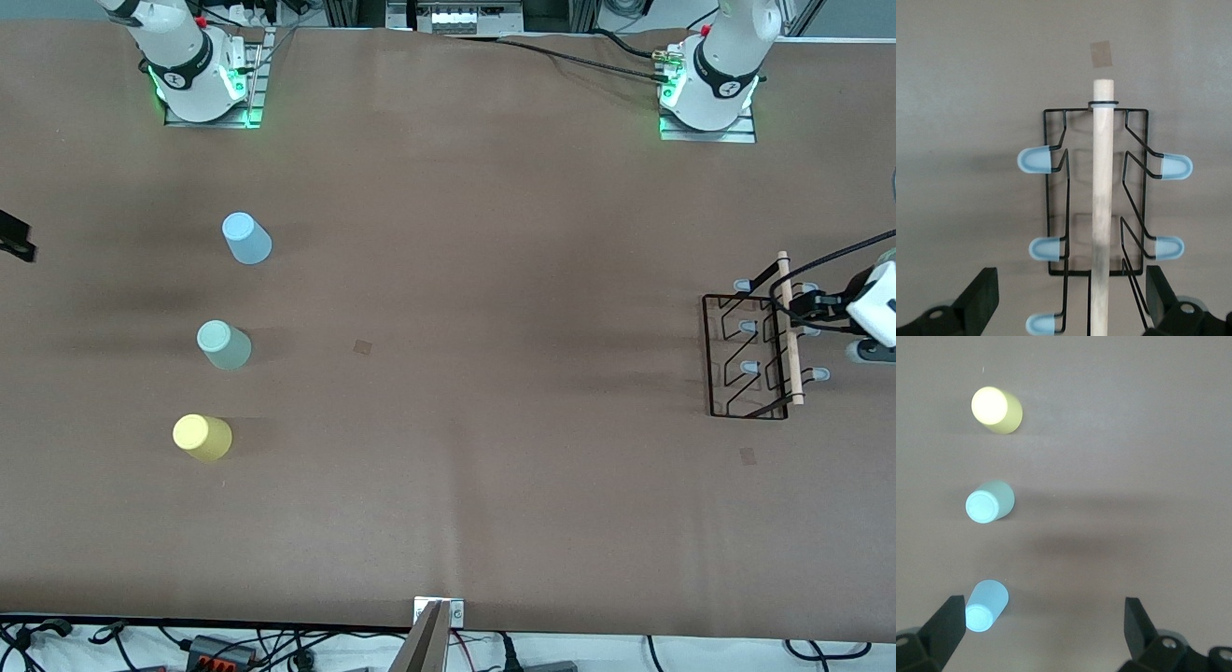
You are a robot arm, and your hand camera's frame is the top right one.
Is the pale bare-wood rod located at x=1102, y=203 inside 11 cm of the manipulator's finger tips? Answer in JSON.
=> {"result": true}
